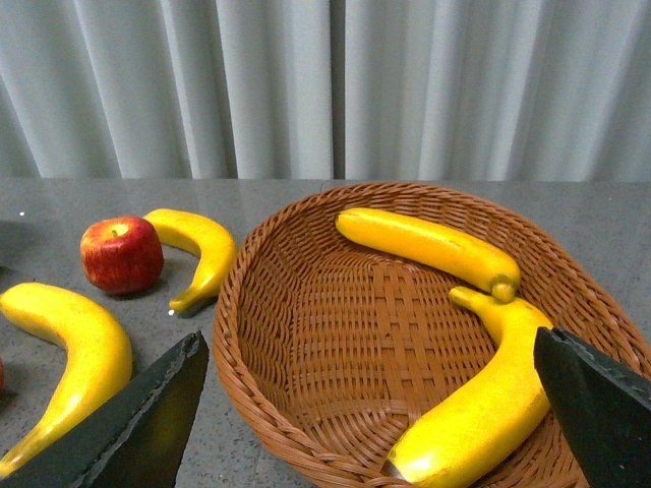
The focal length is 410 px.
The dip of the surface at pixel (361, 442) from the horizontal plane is 1°.
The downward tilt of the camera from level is 30°.
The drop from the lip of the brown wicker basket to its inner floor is 59 millimetres.
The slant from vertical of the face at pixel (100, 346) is 77°.
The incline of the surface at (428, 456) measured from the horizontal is 7°.
